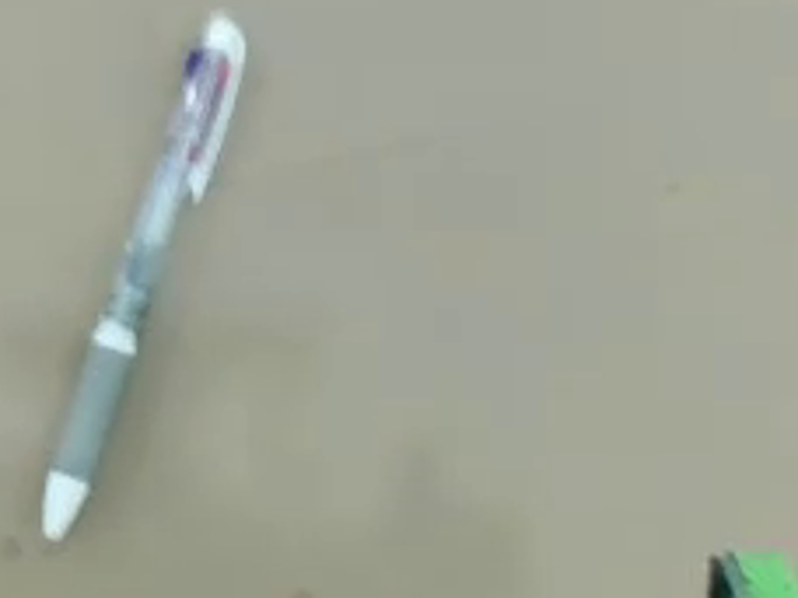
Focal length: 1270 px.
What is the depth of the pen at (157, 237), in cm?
33.3
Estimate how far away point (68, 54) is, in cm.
32.8
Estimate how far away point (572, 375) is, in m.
0.347
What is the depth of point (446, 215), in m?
0.345
